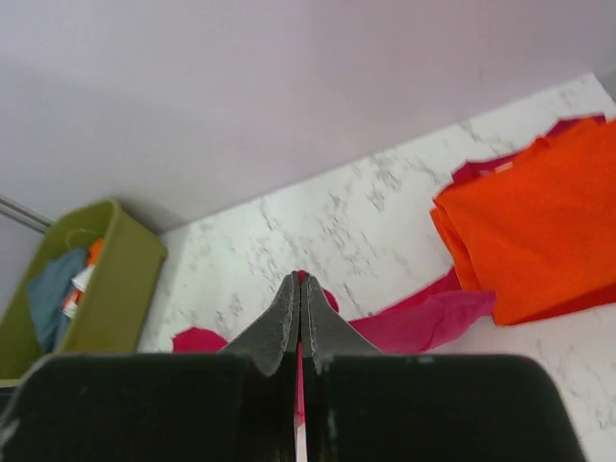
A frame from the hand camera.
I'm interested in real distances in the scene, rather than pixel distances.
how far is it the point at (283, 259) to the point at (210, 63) The distance is about 352 millimetres.
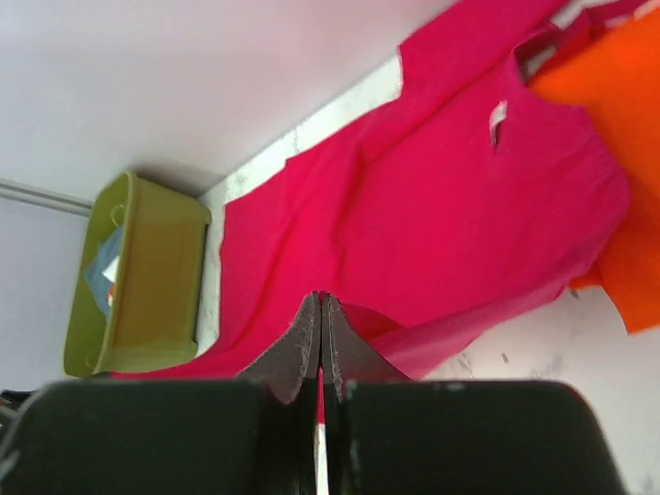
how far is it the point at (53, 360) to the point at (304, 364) The distance is about 915 millimetres.
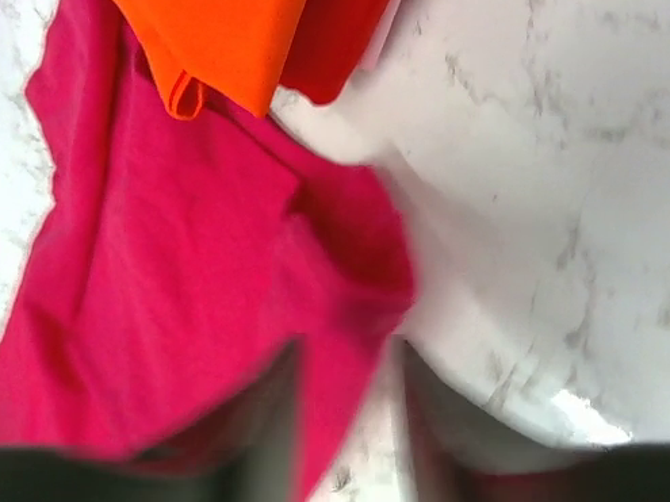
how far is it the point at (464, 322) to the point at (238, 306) The distance is about 119 millimetres.
